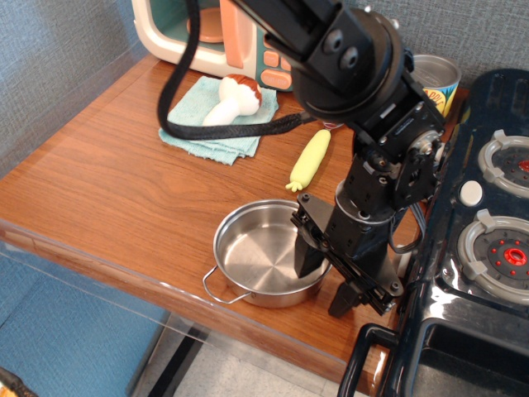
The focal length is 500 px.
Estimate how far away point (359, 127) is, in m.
0.234
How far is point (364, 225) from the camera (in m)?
0.310
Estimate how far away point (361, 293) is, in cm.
34.5
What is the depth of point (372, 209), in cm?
30.4
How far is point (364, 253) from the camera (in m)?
0.350
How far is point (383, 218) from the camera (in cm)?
31.2
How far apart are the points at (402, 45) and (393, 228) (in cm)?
17.8
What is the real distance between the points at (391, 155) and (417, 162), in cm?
2.1
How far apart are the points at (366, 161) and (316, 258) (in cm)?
12.9
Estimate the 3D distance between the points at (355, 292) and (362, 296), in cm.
0.7
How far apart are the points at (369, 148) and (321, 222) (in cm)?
8.0
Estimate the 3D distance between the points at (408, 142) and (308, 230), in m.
0.138
